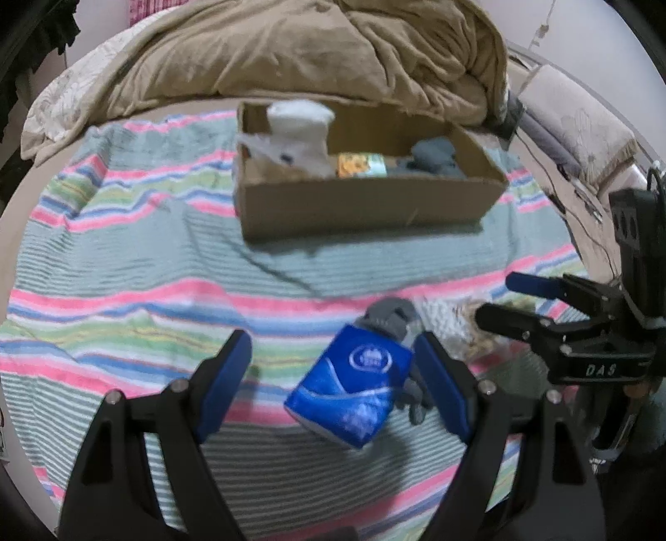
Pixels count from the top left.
Q: Can you see a striped blanket? True or false?
A: true
Q: What's the distance from my viewpoint to the bunched-up tan duvet near column 333, row 50? Answer 'unknown' if you can't see it.
A: 34.7 cm
Q: Find the blue pack. Give the pixel, then the depth in cm. Answer 'unknown' if you can't see it.
A: column 350, row 387, 13.8 cm
